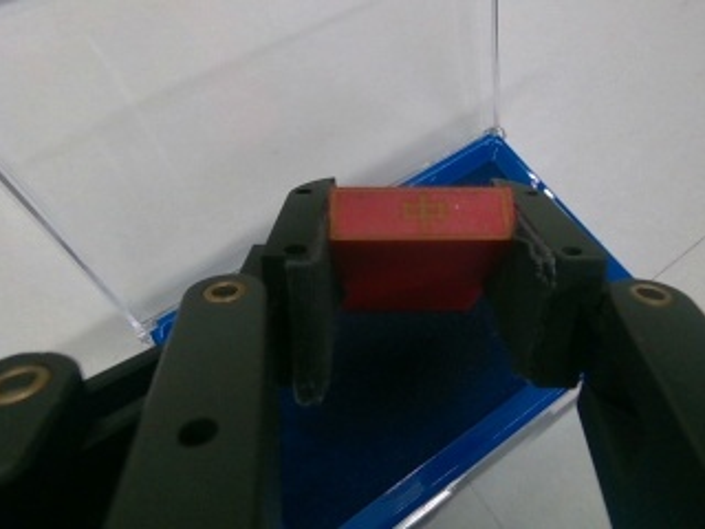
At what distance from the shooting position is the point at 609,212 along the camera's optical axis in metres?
0.172

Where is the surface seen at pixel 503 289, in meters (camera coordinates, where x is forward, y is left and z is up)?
(0.101, -0.032, -0.005)

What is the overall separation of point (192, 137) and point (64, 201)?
2.02 inches

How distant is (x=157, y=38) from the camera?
21.4 cm

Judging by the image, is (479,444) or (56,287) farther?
(56,287)

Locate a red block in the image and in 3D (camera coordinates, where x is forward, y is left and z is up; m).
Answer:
[419, 228], at (0.097, -0.014, 0.007)

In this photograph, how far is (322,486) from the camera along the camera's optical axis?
0.124 m

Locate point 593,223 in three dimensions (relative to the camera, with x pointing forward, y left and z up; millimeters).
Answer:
(170, -89, 15)

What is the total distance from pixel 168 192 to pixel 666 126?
20.0 centimetres

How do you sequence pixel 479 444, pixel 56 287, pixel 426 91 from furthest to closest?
1. pixel 426 91
2. pixel 56 287
3. pixel 479 444

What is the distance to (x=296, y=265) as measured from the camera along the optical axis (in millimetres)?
80

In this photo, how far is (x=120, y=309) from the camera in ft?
0.527

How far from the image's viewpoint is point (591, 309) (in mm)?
81

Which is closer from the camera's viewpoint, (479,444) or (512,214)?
(512,214)

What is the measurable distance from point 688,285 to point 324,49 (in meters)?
0.171

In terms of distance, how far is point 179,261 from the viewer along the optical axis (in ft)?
0.552

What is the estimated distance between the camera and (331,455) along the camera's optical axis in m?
0.127

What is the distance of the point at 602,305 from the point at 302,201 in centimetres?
6.0
